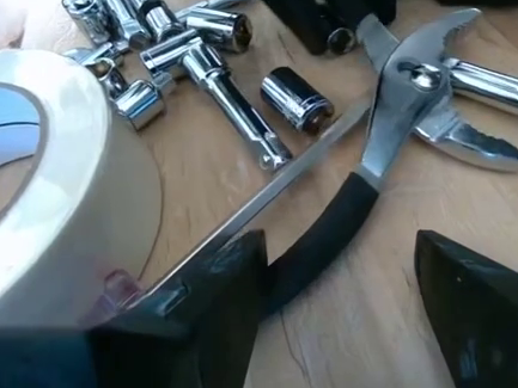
In the photo, the tape roll at (34, 275) is found to the left of the gripper.
